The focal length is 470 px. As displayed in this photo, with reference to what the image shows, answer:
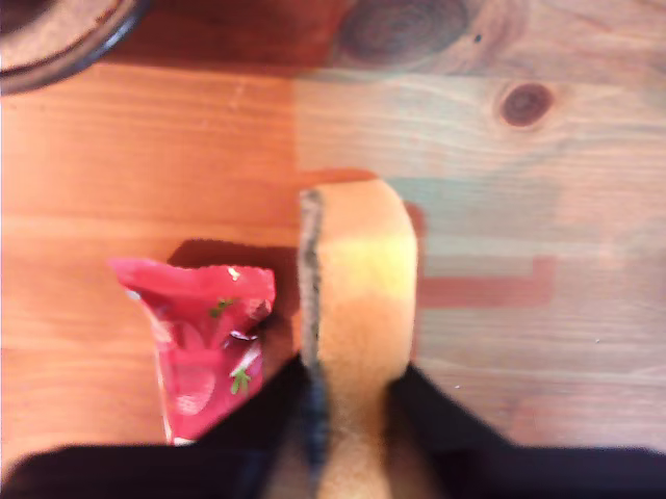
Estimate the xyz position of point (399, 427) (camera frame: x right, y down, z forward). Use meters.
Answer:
(0.012, 0.035, 0.093)

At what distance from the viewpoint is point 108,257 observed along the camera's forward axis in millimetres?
152

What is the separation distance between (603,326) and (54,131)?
18.6 cm

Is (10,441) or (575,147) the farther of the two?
(10,441)

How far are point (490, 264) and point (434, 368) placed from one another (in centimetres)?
4.2

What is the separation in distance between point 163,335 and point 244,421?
0.065 m

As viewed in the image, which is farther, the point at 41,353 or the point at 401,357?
the point at 41,353

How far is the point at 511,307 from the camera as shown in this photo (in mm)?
160

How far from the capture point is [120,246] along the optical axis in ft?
0.496

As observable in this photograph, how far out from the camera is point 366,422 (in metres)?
0.105

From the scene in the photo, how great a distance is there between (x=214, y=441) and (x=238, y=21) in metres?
0.108

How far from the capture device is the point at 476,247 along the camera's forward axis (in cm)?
15.3

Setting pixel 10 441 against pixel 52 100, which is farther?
pixel 10 441

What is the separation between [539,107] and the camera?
0.139m

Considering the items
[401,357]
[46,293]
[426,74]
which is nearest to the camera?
[401,357]

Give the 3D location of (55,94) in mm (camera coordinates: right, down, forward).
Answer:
(-81, -45, 136)

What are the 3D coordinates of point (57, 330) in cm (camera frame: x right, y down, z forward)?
(-9.5, 2.7, 16.1)

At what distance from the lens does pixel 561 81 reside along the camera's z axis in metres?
0.137

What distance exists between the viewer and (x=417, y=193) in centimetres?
14.7

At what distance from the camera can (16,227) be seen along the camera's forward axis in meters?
0.149

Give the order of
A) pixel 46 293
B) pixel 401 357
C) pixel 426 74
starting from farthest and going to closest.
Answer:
pixel 46 293 → pixel 426 74 → pixel 401 357
